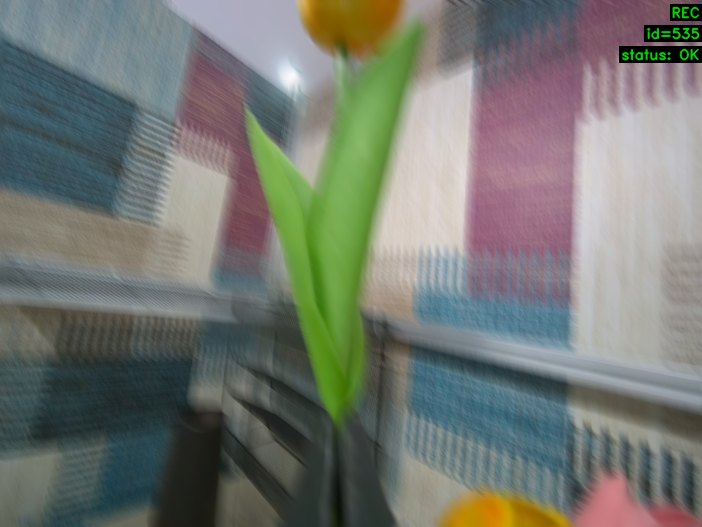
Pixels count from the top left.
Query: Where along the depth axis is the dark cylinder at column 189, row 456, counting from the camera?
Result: ~40.4 centimeters.
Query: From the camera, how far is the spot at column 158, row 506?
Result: ~40.2 centimeters.
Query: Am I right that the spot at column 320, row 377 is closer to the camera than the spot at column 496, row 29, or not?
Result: Yes.
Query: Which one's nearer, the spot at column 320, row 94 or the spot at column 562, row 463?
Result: The spot at column 562, row 463.
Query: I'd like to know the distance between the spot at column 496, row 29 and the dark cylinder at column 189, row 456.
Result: ~75.3 centimeters.
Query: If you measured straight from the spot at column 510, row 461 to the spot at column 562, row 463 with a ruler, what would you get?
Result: ~5.8 centimeters.
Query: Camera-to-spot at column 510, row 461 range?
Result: ~40.1 centimeters.
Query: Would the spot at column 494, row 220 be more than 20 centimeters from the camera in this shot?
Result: Yes.
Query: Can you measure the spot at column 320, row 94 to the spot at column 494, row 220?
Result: ~59.2 centimeters.
